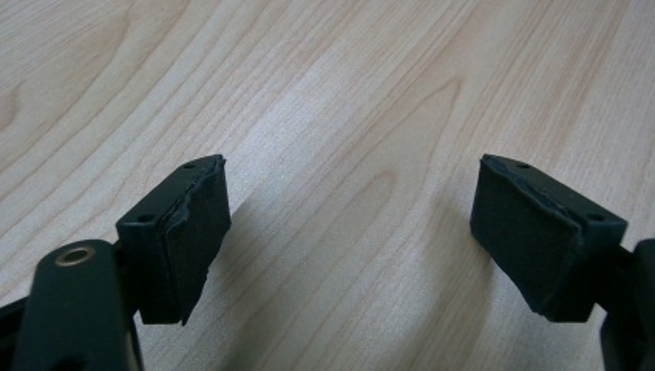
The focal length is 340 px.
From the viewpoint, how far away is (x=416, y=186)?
109 mm

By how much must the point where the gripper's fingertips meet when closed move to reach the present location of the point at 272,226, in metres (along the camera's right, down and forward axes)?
(-0.027, 0.011, -0.008)

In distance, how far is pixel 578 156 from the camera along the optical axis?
0.375 ft

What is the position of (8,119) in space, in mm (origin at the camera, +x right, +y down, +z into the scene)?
(-114, -24, 119)

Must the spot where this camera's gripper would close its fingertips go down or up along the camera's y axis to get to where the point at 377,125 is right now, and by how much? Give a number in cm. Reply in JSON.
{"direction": "up", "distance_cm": 2.3}

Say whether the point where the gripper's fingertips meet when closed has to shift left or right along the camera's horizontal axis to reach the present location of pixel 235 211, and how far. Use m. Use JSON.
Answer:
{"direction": "left", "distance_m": 0.039}

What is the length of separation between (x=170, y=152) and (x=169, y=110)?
0.018 metres

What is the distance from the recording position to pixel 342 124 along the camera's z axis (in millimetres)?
119

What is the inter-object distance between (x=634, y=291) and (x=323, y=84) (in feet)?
0.342

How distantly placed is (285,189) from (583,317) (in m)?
0.081

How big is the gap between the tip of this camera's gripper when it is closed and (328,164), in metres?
0.013

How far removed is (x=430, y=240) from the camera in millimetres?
102

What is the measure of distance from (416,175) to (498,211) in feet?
0.113

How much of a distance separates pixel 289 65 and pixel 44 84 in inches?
3.67

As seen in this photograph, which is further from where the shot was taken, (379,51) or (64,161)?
(379,51)

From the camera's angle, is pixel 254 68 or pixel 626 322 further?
pixel 254 68

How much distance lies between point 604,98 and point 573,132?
22 mm

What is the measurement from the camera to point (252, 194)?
108 mm

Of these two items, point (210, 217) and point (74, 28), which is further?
point (74, 28)

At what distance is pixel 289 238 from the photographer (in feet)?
0.335

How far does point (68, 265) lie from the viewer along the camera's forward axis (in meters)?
0.059

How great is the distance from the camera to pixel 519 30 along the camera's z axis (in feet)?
0.455

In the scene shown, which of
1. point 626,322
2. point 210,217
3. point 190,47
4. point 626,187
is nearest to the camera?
point 626,322

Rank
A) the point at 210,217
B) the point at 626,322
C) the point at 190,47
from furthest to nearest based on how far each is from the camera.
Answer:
1. the point at 190,47
2. the point at 210,217
3. the point at 626,322

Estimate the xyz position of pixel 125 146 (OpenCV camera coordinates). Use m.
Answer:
(-0.070, -0.014, 0.115)

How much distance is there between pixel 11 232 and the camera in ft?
0.335

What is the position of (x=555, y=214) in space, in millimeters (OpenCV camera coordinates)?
(43, 5, 64)
